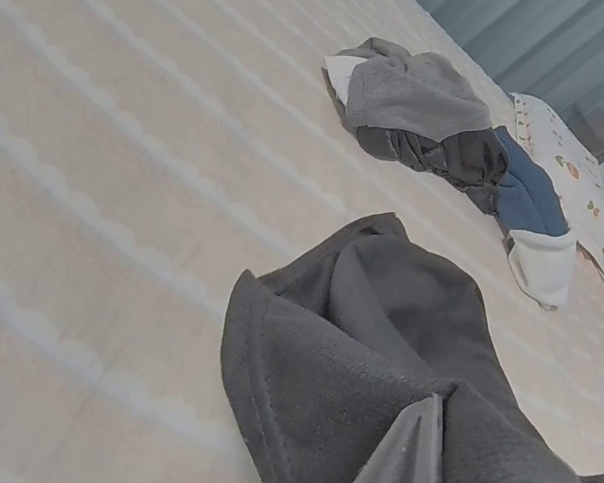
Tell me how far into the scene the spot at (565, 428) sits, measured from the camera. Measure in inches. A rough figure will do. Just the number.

14

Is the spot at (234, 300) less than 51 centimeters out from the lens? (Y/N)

Y

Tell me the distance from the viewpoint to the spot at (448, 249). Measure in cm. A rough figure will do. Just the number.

44

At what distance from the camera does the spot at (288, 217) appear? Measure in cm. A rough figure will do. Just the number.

33

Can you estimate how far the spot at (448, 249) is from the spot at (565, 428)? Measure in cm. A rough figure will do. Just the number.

28

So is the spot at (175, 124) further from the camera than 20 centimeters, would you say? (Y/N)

Y

